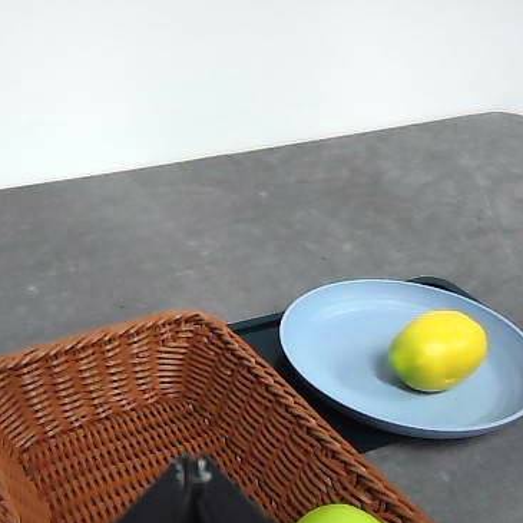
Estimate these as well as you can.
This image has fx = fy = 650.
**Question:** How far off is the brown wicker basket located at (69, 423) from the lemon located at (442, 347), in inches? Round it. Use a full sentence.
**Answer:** Going straight from the lemon located at (442, 347) to the brown wicker basket located at (69, 423) covers 11 inches.

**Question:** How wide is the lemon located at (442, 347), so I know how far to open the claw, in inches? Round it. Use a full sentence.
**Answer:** The lemon located at (442, 347) is approximately 3 inches in width.

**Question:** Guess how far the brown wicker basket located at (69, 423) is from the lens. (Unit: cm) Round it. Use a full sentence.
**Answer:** The brown wicker basket located at (69, 423) appears at a camera distance of 45 centimeters.

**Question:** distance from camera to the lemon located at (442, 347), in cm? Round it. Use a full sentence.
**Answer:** The lemon located at (442, 347) is at a depth of 47 centimeters.

